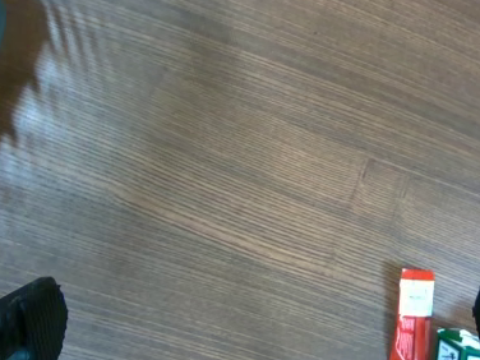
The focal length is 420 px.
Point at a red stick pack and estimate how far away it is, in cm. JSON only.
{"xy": [412, 335], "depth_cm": 29.9}
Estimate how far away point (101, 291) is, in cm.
27.3
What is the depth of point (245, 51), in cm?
31.2
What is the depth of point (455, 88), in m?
0.340
